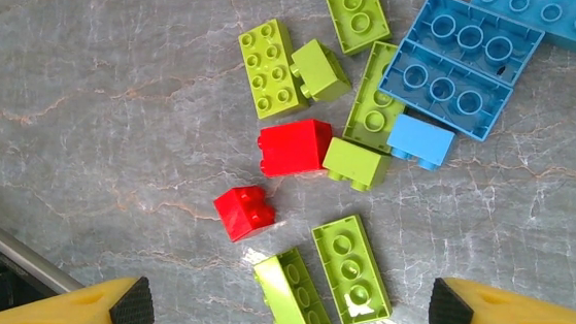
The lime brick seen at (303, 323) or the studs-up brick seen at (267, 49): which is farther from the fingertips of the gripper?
studs-up brick
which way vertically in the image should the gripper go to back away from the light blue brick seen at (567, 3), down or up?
down
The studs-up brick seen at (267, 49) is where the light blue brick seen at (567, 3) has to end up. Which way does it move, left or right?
left
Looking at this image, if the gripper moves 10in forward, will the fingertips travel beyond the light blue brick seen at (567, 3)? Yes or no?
yes
